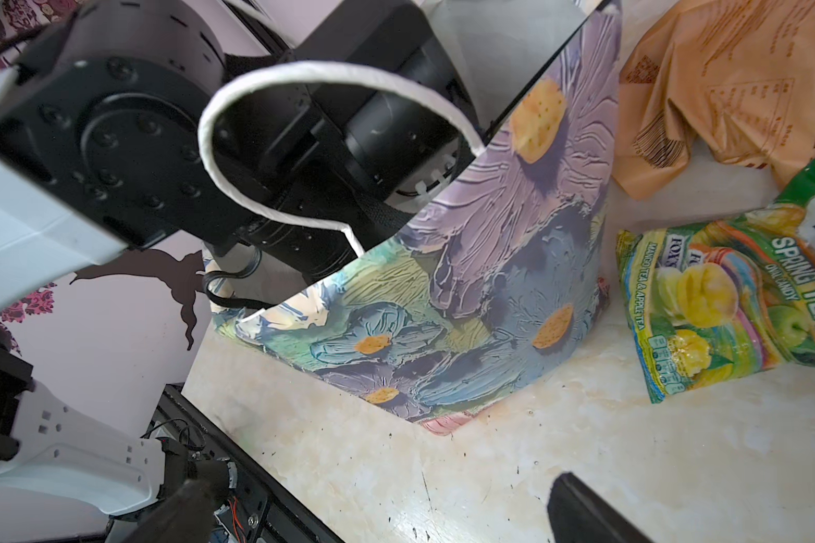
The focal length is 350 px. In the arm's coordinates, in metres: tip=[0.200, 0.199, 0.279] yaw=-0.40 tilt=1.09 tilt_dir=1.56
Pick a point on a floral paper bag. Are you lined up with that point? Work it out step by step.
Floral paper bag: pixel (447, 318)
Where the gripper would land if lowered vertically: (565, 494)
Error right in the picture ~ 0.000 m
Error up in the picture ~ 0.071 m
Picture right, in the arm's axes = (cos(yaw), sin(yaw)) = (cos(-0.40), sin(-0.40)) = (0.921, -0.389)
Picture up, in the arm's axes = (-sin(yaw), cos(yaw)) = (0.389, 0.921)
Move = error right * picture right + error up * picture up = 0.000 * (0.921, -0.389) + 0.071 * (0.389, 0.921) = (0.028, 0.065) m
Goal = tip + move = (0.200, 0.199) + (0.028, 0.065) = (0.228, 0.264) m
Length of the move = sqrt(0.028**2 + 0.065**2) = 0.071 m
Lined up (within 0.02 m)? 0.071 >= 0.02, so no
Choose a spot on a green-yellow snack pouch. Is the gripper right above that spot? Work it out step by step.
Green-yellow snack pouch: pixel (764, 288)
Where the gripper would land if lowered vertically: (565, 494)
Error right in the picture ~ 0.153 m
Error up in the picture ~ 0.109 m
Picture right, in the arm's axes = (cos(yaw), sin(yaw)) = (cos(-0.40), sin(-0.40)) = (0.921, -0.389)
Picture up, in the arm's axes = (-sin(yaw), cos(yaw)) = (0.389, 0.921)
Move = error right * picture right + error up * picture up = 0.153 * (0.921, -0.389) + 0.109 * (0.389, 0.921) = (0.183, 0.041) m
Goal = tip + move = (0.200, 0.199) + (0.183, 0.041) = (0.383, 0.240) m
Length of the move = sqrt(0.183**2 + 0.041**2) = 0.188 m
Lined up (within 0.02 m)? 0.188 >= 0.02, so no
